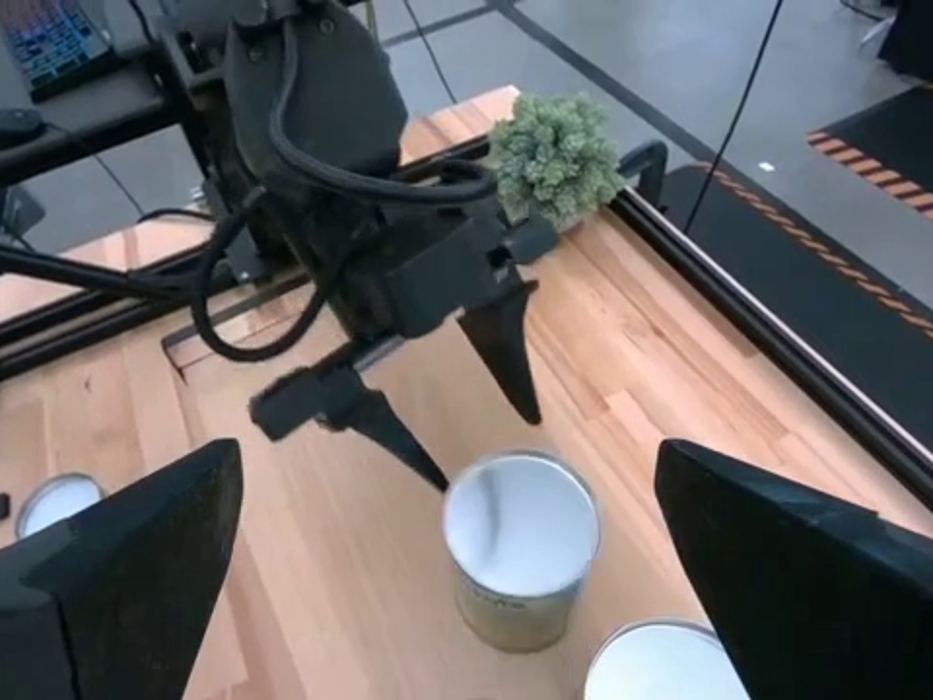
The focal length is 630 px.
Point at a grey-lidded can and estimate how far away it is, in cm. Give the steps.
Position in the image: (518, 506)
Edges: (449, 551), (597, 551)
Apparent size = 597 - 449 = 148 px
True size ≈ 6.0 cm
Distance = focal length · true size / apparent size = 630 · 6.0 / 148 = 25.5 cm
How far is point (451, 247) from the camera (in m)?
0.262
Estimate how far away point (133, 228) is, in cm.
83.1
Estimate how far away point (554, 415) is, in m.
0.577
